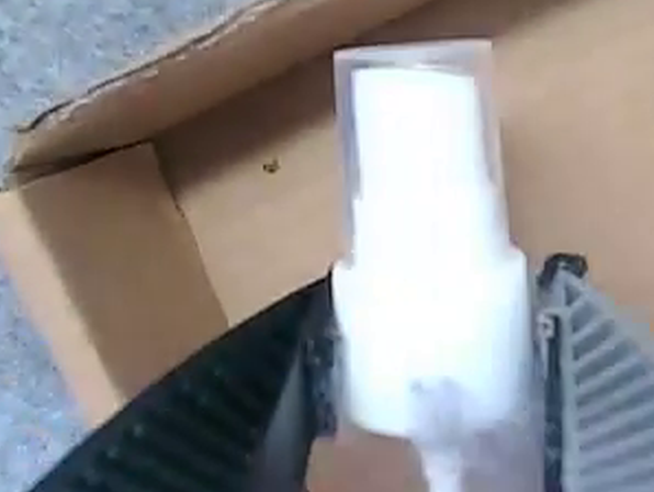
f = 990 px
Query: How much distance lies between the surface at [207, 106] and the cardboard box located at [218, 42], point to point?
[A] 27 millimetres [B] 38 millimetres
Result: B
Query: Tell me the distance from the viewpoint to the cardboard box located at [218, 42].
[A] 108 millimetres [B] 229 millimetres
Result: A
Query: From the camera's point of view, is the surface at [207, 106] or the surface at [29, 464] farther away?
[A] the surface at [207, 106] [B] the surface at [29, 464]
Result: B
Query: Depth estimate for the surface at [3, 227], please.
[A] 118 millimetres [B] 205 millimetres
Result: A
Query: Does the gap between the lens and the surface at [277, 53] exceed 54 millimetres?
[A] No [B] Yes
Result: B
